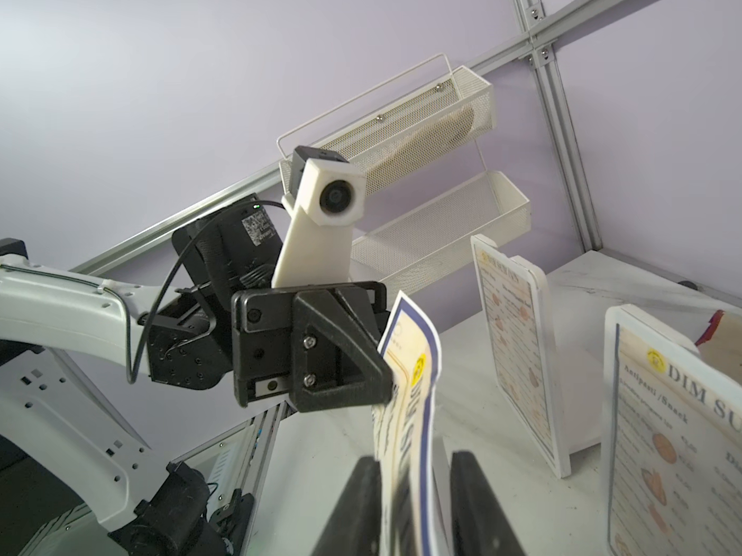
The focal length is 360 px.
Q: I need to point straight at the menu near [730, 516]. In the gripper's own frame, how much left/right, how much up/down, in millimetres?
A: right: 151 mm / down: 86 mm
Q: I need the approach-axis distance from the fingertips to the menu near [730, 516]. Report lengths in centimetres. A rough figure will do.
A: 4 cm
